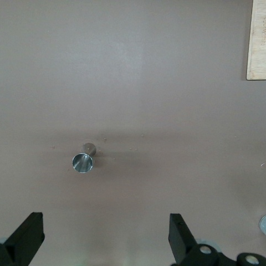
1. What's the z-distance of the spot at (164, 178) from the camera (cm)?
63.7 cm
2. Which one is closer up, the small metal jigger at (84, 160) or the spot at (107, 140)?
The small metal jigger at (84, 160)
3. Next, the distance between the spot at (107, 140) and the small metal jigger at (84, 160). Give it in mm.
117 mm
